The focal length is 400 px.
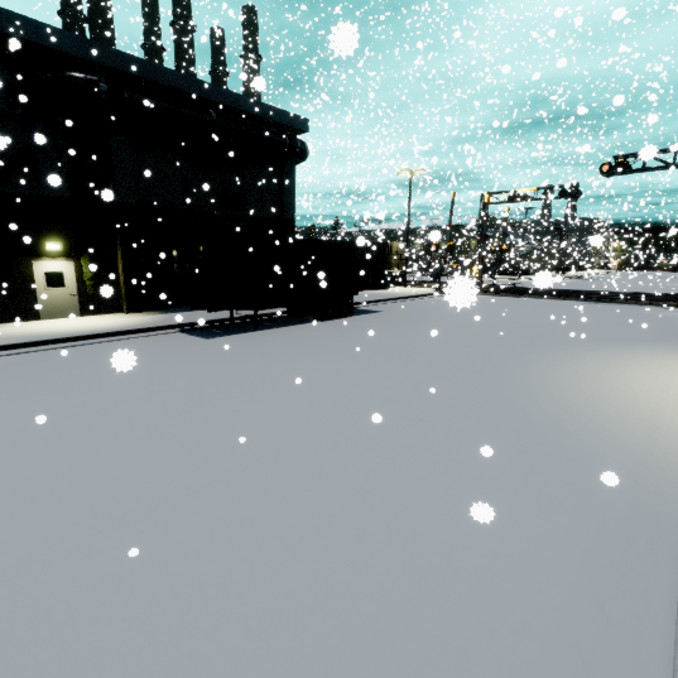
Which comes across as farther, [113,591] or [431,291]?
[431,291]

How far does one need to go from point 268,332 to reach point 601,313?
18.0m

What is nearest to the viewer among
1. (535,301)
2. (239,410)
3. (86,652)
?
(86,652)

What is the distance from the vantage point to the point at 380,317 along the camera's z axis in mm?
19894

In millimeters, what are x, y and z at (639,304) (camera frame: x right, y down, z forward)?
(18950, -2112, 26959)

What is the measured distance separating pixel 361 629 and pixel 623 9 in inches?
361

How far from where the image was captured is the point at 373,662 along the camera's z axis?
2.75 m

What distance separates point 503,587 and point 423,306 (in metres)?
22.2

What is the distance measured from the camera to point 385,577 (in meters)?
3.52

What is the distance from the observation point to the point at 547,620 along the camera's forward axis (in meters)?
3.18

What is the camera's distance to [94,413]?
7021mm

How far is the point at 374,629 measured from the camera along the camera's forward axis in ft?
9.92

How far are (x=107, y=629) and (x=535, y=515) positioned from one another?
4220mm

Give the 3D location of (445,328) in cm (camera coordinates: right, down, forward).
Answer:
(428, -39, 1684)

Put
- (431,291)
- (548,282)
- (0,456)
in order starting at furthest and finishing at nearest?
1. (431,291)
2. (0,456)
3. (548,282)

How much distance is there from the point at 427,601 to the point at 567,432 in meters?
4.63

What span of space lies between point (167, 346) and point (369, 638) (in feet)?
37.6

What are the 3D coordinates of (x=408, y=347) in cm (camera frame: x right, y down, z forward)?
(218, 30, 1308)

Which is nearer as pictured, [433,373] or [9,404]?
[9,404]

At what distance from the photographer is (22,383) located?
28.3ft

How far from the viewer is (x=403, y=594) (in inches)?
132

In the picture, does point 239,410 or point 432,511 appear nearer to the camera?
point 432,511

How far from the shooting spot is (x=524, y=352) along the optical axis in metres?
12.6
